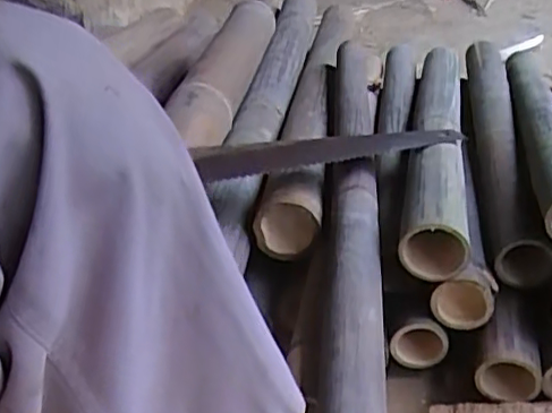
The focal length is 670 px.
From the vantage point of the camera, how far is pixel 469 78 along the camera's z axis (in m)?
0.90

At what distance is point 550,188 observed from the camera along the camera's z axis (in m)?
0.57

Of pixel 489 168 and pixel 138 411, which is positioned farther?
pixel 489 168

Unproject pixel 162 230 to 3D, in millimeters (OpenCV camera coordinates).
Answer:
(-51, 11, 315)

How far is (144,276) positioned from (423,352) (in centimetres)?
39.5

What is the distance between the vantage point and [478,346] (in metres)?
0.62

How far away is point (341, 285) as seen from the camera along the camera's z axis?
0.58 m

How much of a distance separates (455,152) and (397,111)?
0.25 metres

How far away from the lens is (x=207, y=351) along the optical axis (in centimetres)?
36.2

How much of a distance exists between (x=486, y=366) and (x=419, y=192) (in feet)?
0.56

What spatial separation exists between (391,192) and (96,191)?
0.47m

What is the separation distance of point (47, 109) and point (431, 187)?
0.45 m

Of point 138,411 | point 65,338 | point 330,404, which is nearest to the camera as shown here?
point 65,338

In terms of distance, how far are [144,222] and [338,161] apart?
410 millimetres

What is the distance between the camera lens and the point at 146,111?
11.31 inches

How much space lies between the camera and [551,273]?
60.0 cm

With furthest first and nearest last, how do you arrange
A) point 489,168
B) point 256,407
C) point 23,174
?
point 489,168, point 256,407, point 23,174

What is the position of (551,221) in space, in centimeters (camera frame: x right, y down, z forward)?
(24.1, 1.3, 57.1)

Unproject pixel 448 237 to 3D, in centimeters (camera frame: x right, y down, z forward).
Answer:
(15.2, 2.7, 58.3)

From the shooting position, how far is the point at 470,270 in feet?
1.97

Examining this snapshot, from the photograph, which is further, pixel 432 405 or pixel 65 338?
pixel 432 405

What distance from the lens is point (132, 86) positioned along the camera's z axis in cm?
28.4

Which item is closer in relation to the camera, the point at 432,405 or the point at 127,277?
the point at 127,277
